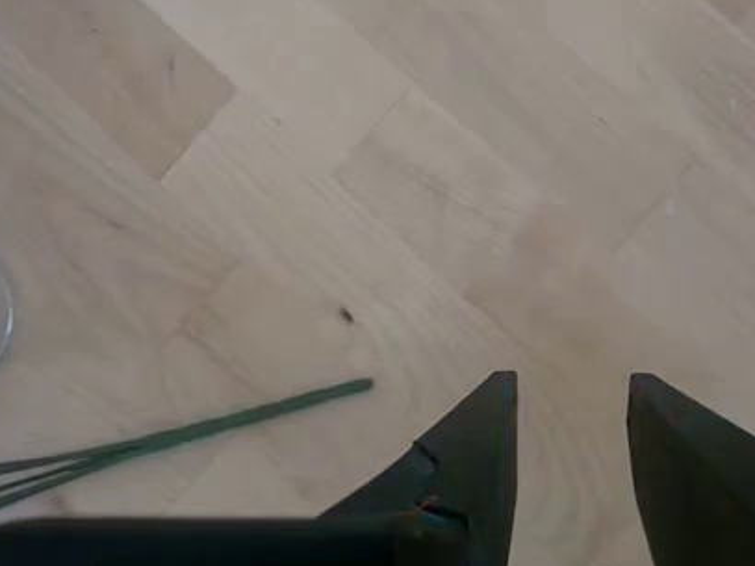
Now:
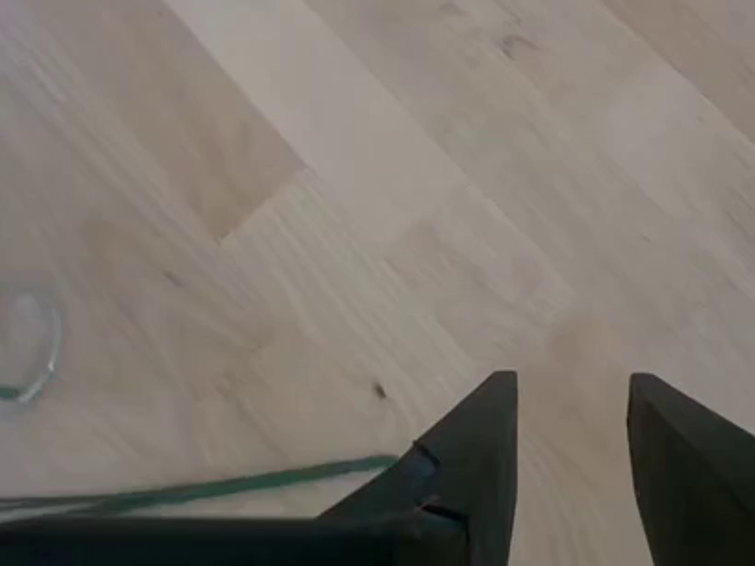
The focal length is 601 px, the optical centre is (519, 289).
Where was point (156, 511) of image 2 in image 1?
[140, 465]
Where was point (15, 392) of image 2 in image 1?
out of view
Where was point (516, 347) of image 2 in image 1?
[480, 254]
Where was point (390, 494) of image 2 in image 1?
on the gripper
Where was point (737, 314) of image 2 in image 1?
[708, 193]
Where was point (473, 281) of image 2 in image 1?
[429, 190]
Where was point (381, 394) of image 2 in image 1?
[348, 319]
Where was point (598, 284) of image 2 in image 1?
[559, 179]
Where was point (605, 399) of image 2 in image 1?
[578, 297]
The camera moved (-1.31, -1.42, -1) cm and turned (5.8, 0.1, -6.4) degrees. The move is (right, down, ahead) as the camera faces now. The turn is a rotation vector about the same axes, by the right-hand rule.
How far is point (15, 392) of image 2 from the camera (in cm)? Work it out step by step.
Same point in image 1: out of view, so can't triangulate
Depth ≈ 23.6 cm
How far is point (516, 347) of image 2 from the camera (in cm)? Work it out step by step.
Same point in image 1: (480, 254)
Lens distortion: small
Without the rotation = (480, 254) rotated by (-5.8, -0.1, 6.4) degrees = (480, 311)
Shift in x = 480 − 516 = -36 px
Pixels from centre = 480 − 519 = -39 px
Depth = (focal length × move right − pixels from centre × move ahead) ÷ shift = (601 × (-1.31) − (-39) × (-1)) ÷ (-36) = (-787.31 − 39) ÷ (-36) = -826.31 ÷ (-36) = 23.0 cm
